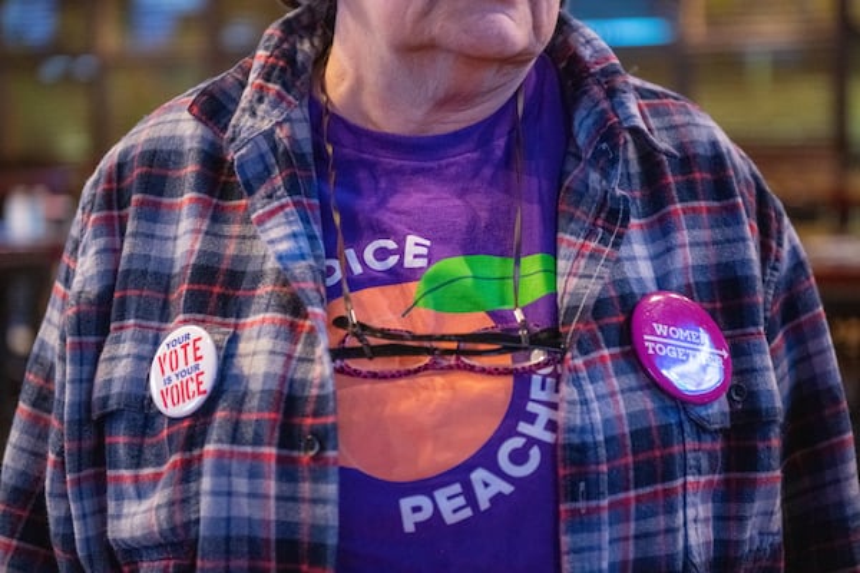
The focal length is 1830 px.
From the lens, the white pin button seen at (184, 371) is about 43.1 in away.
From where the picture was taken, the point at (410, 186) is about 44.4 in away.
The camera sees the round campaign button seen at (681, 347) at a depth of 43.3 in.
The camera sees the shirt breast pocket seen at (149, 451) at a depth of 43.6 in.
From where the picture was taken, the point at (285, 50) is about 47.2 in away.
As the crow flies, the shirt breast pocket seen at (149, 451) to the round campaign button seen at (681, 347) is 12.9 in.
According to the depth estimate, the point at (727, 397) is 43.8 in from the camera.
